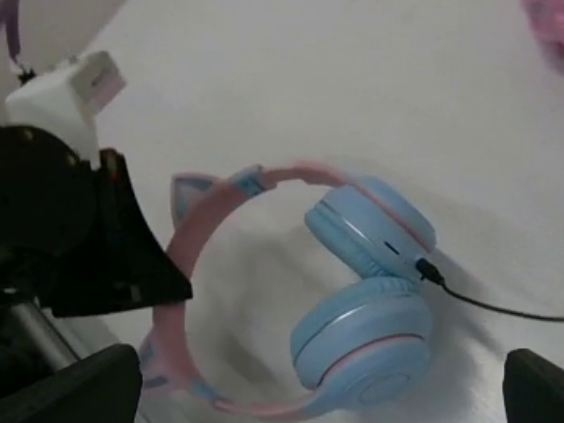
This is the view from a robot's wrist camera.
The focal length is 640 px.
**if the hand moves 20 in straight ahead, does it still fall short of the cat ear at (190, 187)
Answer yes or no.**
No

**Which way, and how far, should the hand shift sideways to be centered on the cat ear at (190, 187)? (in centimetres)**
I'd say 11.2 cm left.

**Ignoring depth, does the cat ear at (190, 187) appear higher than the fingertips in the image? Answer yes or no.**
Yes.

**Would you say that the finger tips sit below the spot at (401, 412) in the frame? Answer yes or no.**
No.

